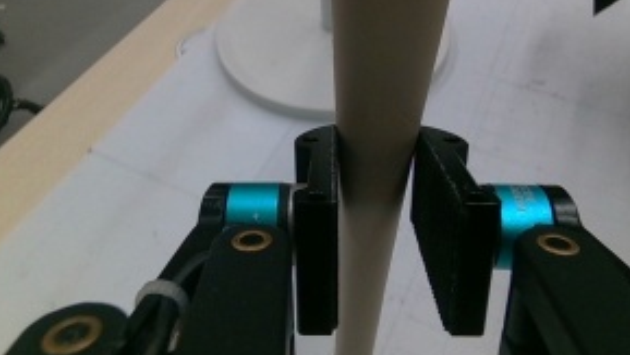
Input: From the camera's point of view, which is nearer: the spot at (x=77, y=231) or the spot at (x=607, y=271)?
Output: Going with the spot at (x=607, y=271).
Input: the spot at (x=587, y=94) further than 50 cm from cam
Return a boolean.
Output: False
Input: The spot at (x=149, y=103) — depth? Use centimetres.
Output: 38.6 cm.
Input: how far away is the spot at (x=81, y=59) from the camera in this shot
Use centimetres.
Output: I'd estimate 136.6 cm.
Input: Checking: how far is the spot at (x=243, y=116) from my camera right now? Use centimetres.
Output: Its depth is about 37.3 cm.
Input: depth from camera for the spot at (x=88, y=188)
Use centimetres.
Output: It's roughly 34.1 cm from the lens.
